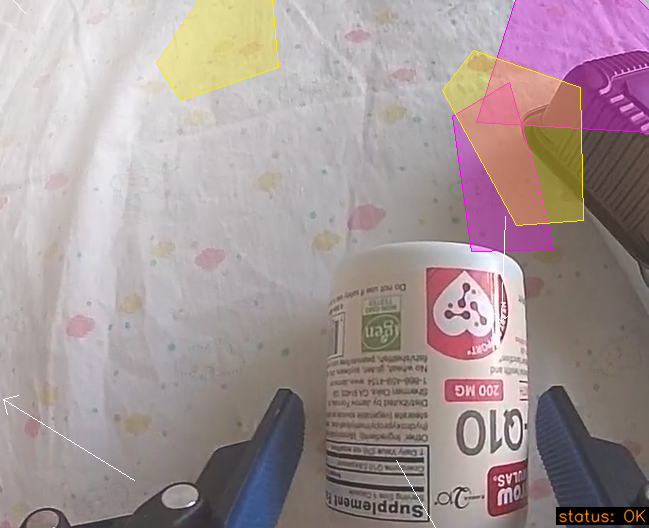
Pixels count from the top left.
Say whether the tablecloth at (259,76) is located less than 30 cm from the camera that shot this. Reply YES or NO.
YES
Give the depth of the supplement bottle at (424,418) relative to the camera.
about 8.8 cm
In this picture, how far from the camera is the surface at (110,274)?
about 15.2 cm
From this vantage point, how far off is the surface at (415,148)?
about 15.7 cm
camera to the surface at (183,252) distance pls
about 15.3 cm
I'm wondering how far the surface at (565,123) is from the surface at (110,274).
about 14.9 cm
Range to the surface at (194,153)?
about 16.4 cm
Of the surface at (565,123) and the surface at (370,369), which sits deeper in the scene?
the surface at (565,123)
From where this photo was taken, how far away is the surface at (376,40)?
about 17.3 cm
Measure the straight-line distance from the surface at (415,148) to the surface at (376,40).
about 5.1 cm
